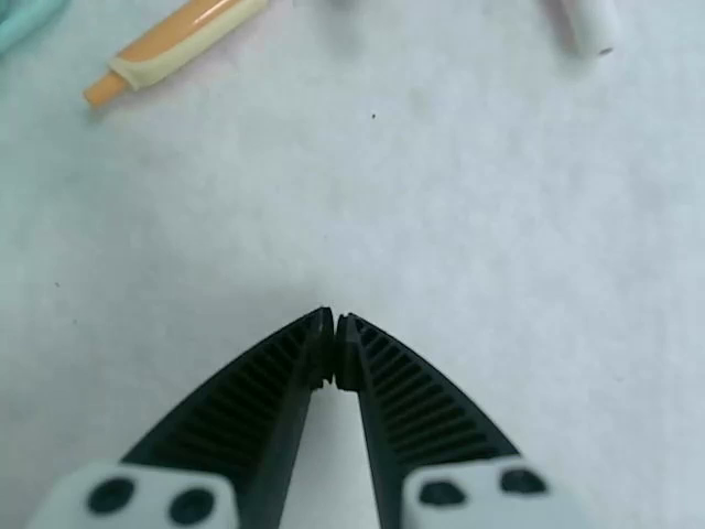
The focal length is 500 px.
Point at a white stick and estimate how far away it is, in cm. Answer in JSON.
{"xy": [593, 17], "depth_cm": 14.4}
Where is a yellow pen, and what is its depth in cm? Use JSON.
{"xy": [202, 22], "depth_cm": 14.3}
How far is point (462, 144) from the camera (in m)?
0.148
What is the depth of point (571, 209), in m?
0.145
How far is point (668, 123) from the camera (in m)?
0.146
